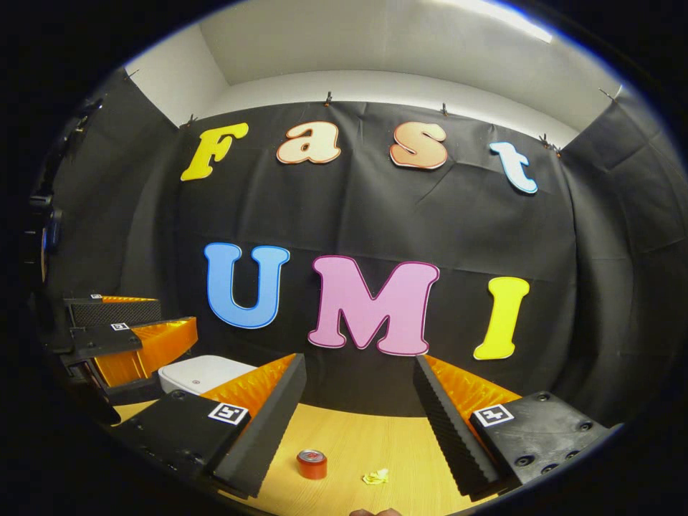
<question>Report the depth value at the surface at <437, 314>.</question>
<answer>Roughly 536 millimeters from the viewpoint.</answer>
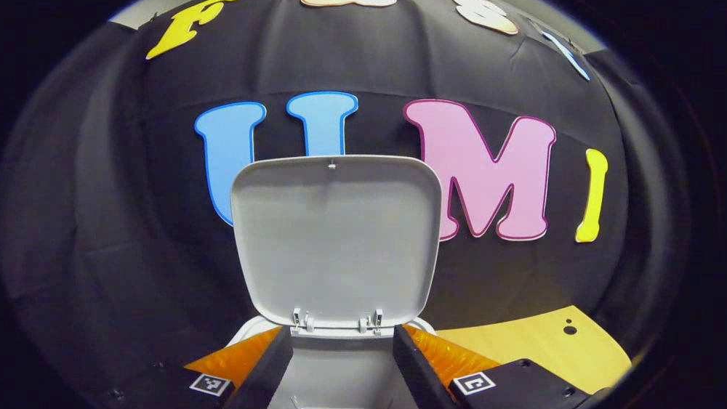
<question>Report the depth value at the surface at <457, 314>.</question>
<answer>Roughly 503 millimeters from the viewpoint.</answer>
